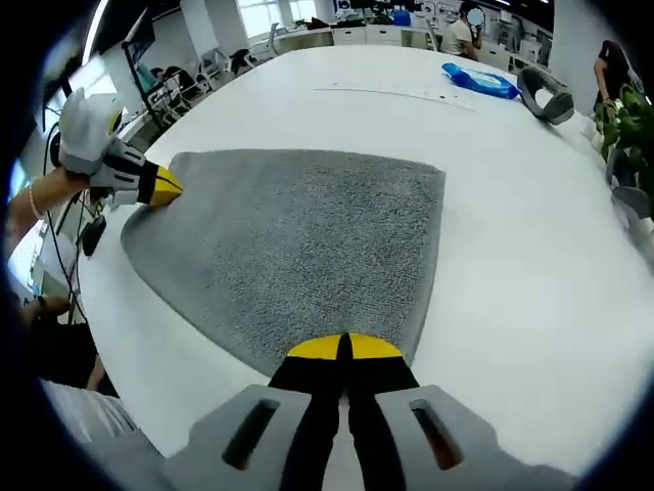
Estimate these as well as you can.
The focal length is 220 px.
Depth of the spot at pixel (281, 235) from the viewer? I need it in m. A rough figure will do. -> Somewhere near 0.14 metres.
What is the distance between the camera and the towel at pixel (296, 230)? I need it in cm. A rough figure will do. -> Looks like 14 centimetres.
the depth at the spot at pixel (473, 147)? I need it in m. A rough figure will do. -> I'd estimate 0.20 metres.
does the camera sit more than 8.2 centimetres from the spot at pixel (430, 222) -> Yes
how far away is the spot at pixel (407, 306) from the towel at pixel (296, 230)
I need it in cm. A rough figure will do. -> Around 8 centimetres, point to point.
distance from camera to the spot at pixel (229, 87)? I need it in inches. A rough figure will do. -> Approximately 20 inches.
